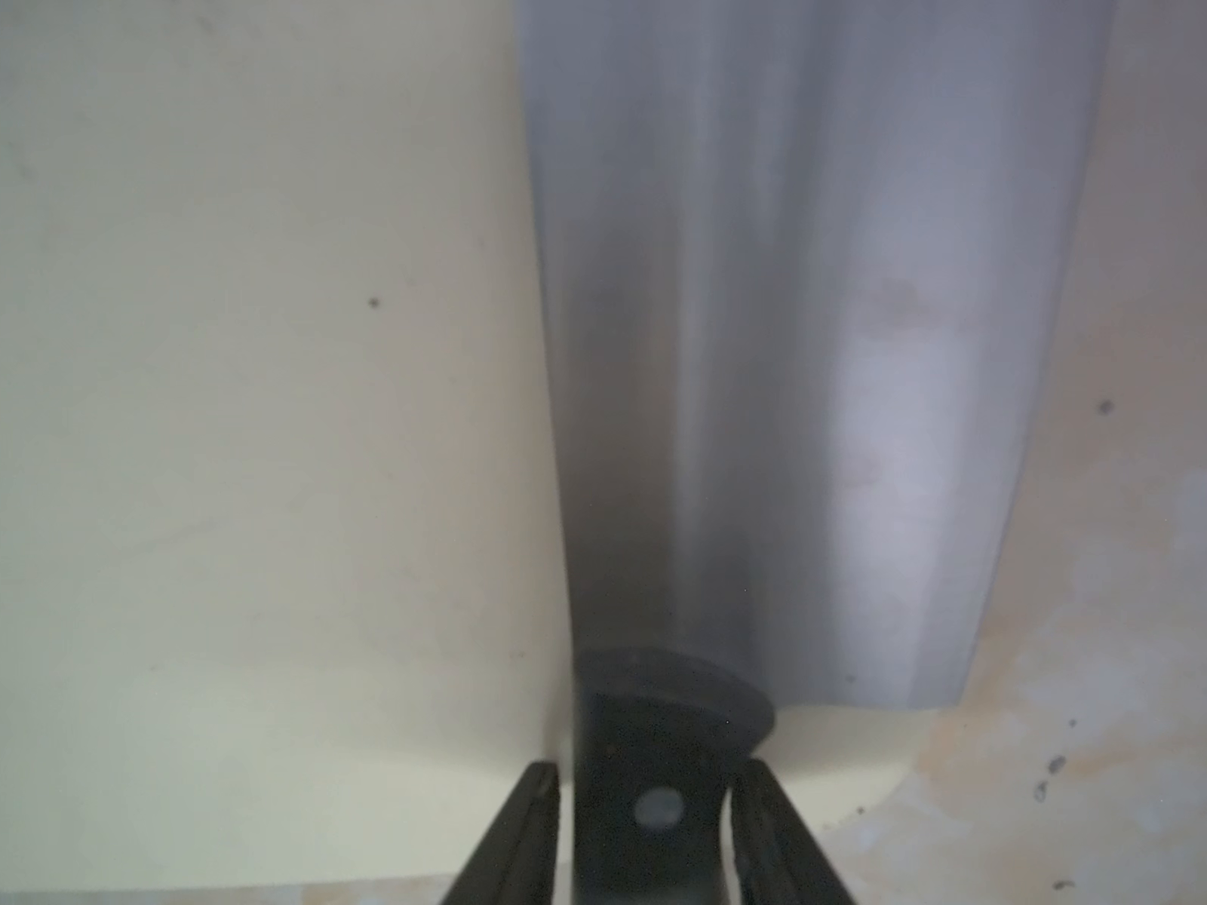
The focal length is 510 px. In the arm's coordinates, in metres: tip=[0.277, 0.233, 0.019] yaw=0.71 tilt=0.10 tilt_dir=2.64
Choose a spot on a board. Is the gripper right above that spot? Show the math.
Board: pixel (241, 393)
Where the gripper would land: (648, 754)
Offset right in the image ≈ -0.058 m
Offset up in the image ≈ 0.064 m
Image right, in the arm's axes = (cos(yaw), sin(yaw)) = (cos(0.71), sin(0.71)) = (0.758, 0.652)
Image up, in the arm's axes = (-sin(yaw), cos(yaw)) = (-0.652, 0.758)
Move = offset right · image right + offset up · image up = -0.058 · (0.758, 0.652) + 0.064 · (-0.652, 0.758) = (-0.086, 0.011) m
Goal = tip + move = (0.277, 0.233) + (-0.086, 0.011) = (0.191, 0.244) m
Length of the move = √((-0.086)² + 0.011²) = 0.087 m
Lined up (within 0.02 m)? 0.087 ≥ 0.02, so no
